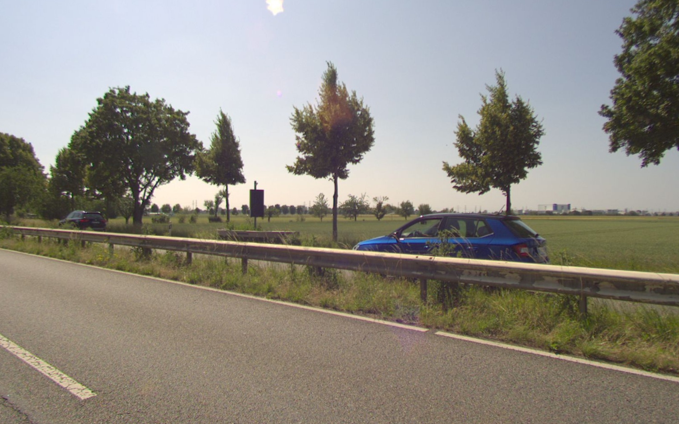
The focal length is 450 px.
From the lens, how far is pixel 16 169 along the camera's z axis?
58.5m

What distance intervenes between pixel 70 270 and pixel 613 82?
2035cm

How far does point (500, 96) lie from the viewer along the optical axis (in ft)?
68.5

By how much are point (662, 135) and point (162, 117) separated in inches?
1319

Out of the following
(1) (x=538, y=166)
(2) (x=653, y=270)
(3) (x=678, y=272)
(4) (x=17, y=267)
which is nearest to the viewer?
(3) (x=678, y=272)

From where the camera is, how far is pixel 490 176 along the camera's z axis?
812 inches

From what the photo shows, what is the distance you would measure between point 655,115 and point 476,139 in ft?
21.4

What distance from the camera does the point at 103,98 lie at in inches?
1396

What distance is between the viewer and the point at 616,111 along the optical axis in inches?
641

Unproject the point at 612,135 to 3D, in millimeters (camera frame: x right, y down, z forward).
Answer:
(9806, -2698, 16644)

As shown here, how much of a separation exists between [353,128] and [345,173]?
3.66 metres

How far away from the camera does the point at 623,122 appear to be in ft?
52.1

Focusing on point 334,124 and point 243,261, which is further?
point 334,124

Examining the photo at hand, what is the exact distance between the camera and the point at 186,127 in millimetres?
38686

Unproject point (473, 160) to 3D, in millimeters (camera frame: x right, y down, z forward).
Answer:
(6423, -2421, 22000)

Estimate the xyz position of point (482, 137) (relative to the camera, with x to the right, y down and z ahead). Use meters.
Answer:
(6.24, -3.18, 19.94)

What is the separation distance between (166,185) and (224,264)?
33.3 metres

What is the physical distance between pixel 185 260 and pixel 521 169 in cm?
1603

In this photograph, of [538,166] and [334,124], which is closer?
[538,166]

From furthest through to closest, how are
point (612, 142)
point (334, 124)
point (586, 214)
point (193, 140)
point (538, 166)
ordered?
1. point (193, 140)
2. point (334, 124)
3. point (538, 166)
4. point (612, 142)
5. point (586, 214)

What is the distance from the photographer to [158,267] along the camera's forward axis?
10.0m

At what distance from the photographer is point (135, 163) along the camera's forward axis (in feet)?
114
